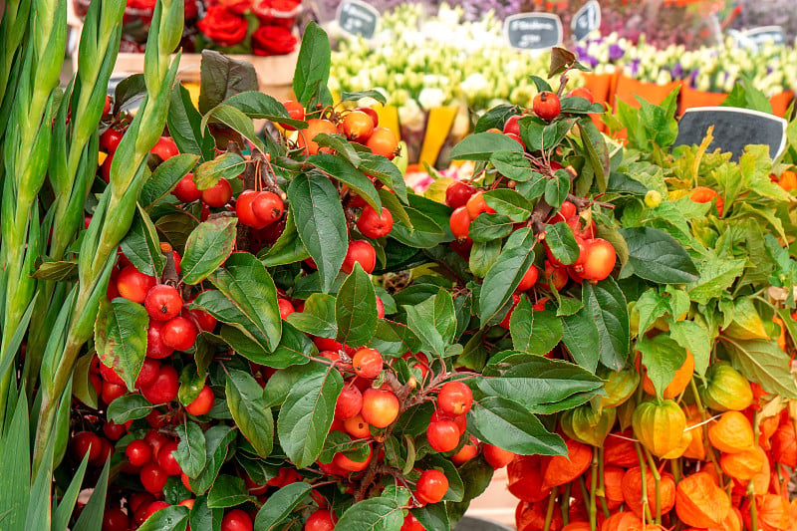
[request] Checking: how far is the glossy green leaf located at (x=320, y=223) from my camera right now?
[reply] about 67.3 centimetres
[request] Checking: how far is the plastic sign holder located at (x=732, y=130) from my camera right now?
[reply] about 110.1 centimetres
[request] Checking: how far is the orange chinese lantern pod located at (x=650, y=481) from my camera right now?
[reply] about 91.4 centimetres
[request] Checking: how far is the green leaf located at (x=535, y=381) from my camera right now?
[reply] about 70.1 centimetres
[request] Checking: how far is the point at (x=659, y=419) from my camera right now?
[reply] about 87.0 centimetres
